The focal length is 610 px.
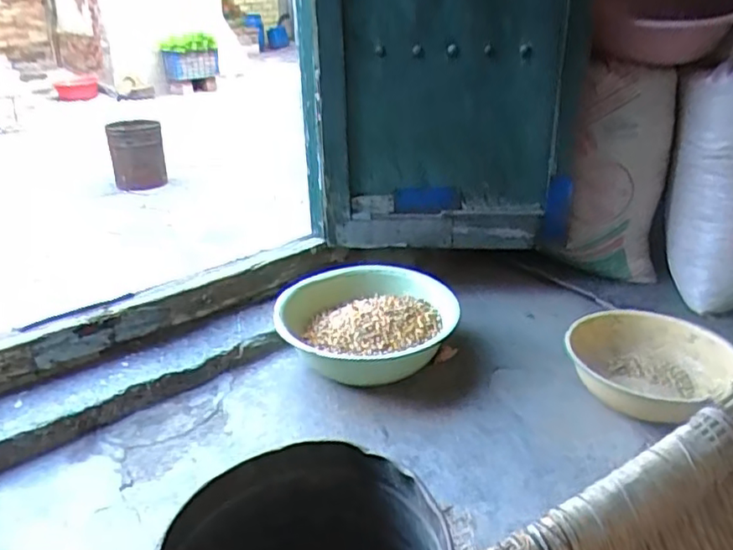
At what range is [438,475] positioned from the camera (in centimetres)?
95.4

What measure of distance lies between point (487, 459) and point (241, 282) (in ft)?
2.028

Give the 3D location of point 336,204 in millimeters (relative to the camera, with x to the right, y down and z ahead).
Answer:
(-65, -154, 1329)

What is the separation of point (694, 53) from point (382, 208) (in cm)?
72.5

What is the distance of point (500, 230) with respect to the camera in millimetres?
1328

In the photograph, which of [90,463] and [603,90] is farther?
[603,90]

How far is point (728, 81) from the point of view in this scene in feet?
3.997

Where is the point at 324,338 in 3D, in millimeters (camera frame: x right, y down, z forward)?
(-79, 120, 1166)

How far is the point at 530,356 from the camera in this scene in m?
1.284

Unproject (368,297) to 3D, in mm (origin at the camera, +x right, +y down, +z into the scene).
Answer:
(4, 45, 1253)

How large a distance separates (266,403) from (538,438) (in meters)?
0.482

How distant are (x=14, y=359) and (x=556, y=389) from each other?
99.0 cm

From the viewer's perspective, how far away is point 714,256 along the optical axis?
1254 millimetres

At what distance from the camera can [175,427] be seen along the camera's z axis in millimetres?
1043

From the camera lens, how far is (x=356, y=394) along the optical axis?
1.119 m

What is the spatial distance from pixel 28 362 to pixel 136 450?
0.252 m

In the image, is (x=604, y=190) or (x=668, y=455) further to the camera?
(x=604, y=190)

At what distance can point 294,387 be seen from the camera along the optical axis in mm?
1146

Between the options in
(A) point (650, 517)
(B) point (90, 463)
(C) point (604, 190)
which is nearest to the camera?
(A) point (650, 517)

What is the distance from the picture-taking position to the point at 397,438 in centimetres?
102.9

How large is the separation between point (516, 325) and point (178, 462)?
74.4 cm

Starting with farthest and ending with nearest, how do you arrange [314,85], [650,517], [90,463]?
[314,85], [90,463], [650,517]

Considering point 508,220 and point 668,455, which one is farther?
point 508,220
